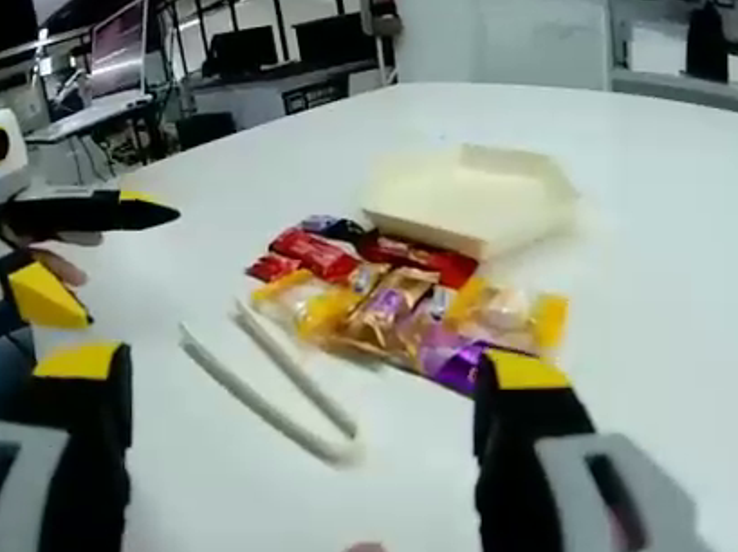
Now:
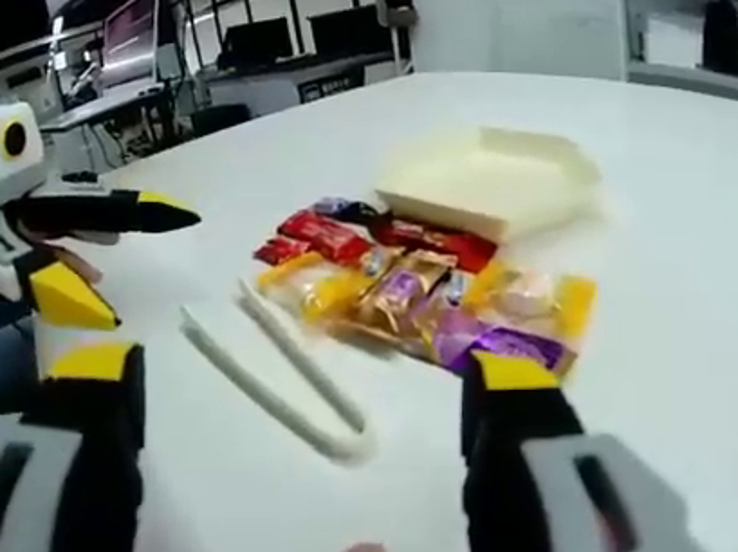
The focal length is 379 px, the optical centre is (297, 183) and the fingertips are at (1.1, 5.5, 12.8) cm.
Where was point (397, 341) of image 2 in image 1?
[385, 355]
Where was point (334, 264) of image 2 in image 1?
[324, 281]
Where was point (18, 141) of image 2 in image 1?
[2, 146]
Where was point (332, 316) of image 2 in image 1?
[324, 332]
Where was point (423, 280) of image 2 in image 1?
[407, 296]
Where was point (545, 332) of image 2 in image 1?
[522, 346]
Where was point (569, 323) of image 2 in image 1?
[544, 337]
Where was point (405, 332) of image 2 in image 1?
[391, 346]
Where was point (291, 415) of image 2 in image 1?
[287, 423]
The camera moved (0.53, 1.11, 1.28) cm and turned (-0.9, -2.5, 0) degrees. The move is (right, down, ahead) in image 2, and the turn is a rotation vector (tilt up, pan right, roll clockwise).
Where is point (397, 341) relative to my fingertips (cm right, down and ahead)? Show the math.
Same point in image 1: (385, 355)
Lens distortion: too large to triangulate
Depth ≈ 17.4 cm
Right of the camera ≈ 5.0 cm
Down from the camera ≈ 8.0 cm
From the fingertips = (right, down, depth) - fingertips = (5.0, 8.0, 17.4) - (1.1, 5.5, 12.8) = (3.9, 2.5, 4.6) cm
Would closing now pinch that exact spot? no
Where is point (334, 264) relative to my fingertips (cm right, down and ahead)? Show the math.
Same point in image 1: (324, 281)
Lens distortion: too large to triangulate
Depth ≈ 23.7 cm
Right of the camera = (x - centre x) × depth / focal length = (334 - 297) × 23.7 / 379 = 2.3 cm
Down from the camera = (y - centre y) × depth / focal length = (264 - 183) × 23.7 / 379 = 5.1 cm
From the fingertips = (right, down, depth) - fingertips = (2.3, 5.1, 23.7) - (1.1, 5.5, 12.8) = (1.2, -0.4, 10.9) cm
Would closing now pinch that exact spot? no
